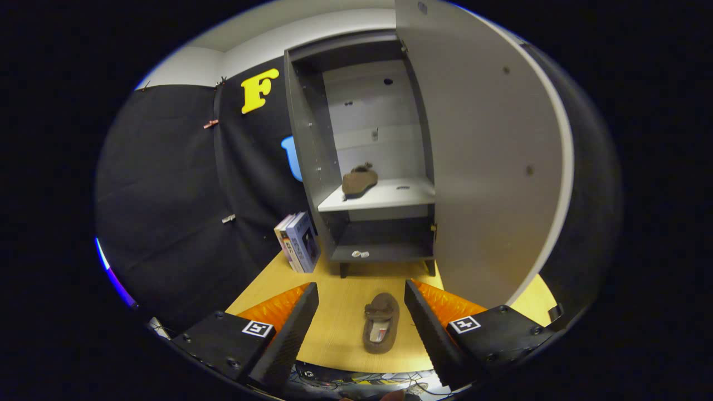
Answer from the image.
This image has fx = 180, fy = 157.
Distance of point x=361, y=257 from the lens in centimeters? -> 20 cm.
